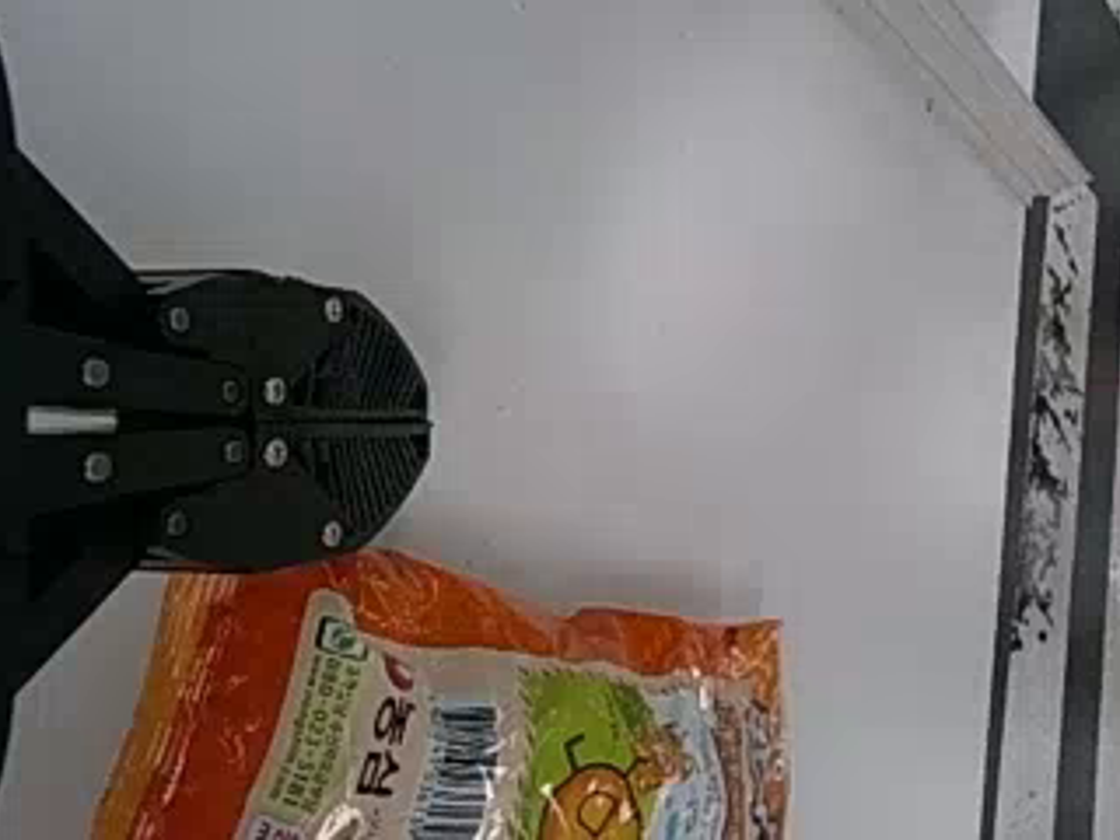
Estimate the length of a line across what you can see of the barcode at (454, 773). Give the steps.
Real span ~ 1.5 cm
Edge pixels: (431, 769), (490, 780)
Span in the image = sqrt((490 - 431)**2 + (780 - 769)**2) = 60 px
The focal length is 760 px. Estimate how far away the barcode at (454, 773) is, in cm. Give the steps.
Depth = focal length * real span / span in the image = 760 * 1.5 / 60 = 19.0 cm
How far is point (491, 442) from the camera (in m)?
0.261
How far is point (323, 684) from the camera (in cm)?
17.7
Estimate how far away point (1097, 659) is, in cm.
257.8
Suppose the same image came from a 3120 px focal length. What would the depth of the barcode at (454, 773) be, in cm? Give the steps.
Depth = focal length * real span / span in the image = 3120 * 1.5 / 60 = 78.0 cm
